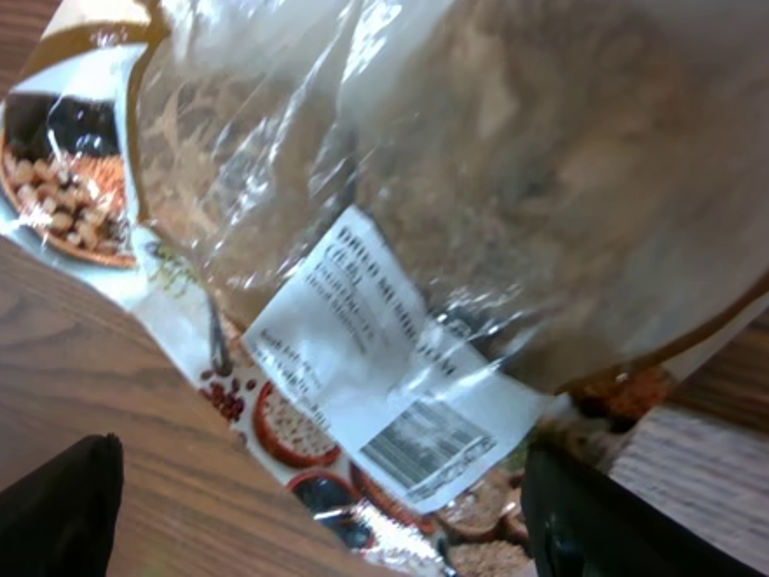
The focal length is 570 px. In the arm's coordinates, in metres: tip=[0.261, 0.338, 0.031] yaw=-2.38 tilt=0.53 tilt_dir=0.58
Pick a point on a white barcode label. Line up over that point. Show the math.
White barcode label: pixel (353, 349)
Spot straight below the gripper: (352, 437)
Gap right in the image: about 0.000 m
Gap up in the image: about 0.017 m
Image right, in the arm's axes = (cos(yaw), sin(yaw)) = (cos(-2.38), sin(-2.38)) = (-0.724, -0.690)
Image up, in the arm's axes = (-sin(yaw), cos(yaw)) = (0.690, -0.724)
Move = gap right * image right + gap up * image up = 0.000 * (-0.724, -0.690) + 0.017 * (0.690, -0.724) = (0.012, -0.012) m
Target = tip + move = (0.261, 0.338) + (0.012, -0.012) = (0.273, 0.326) m
Distance to move = sqrt(0.012^2 + (-0.012)^2) = 0.017 m
Lined up before moving (within 0.02 m)? 0.017 < 0.02, so yes
